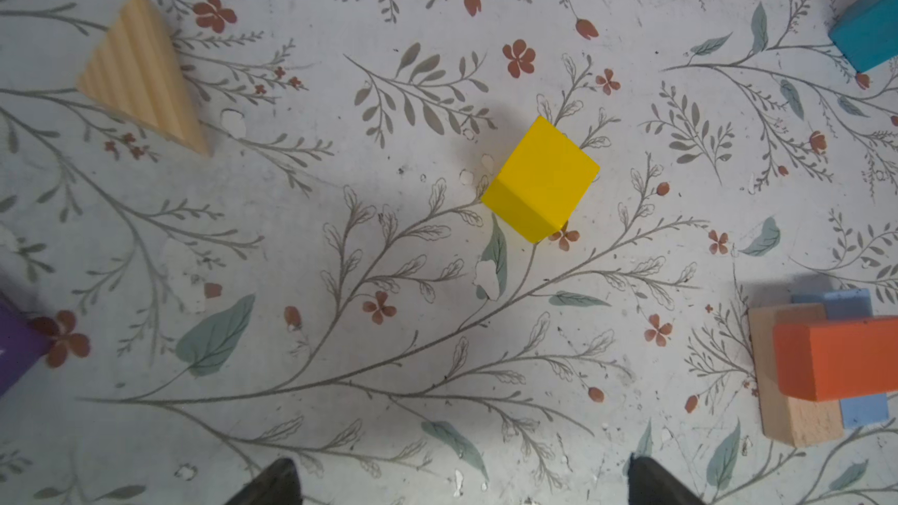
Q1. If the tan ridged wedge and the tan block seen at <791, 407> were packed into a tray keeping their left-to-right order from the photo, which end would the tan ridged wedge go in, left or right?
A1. left

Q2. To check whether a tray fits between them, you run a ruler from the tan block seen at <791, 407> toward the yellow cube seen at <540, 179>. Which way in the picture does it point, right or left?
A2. left

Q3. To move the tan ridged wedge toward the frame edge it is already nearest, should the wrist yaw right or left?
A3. right

